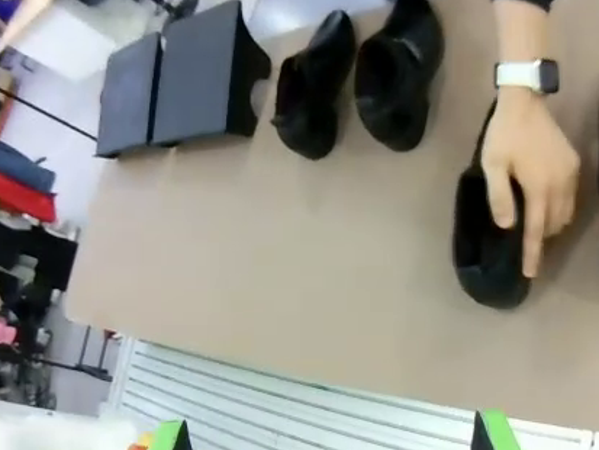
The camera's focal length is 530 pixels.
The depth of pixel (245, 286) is 79.2 cm.
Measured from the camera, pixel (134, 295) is 96.9 cm away.
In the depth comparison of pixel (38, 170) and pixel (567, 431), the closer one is pixel (567, 431).
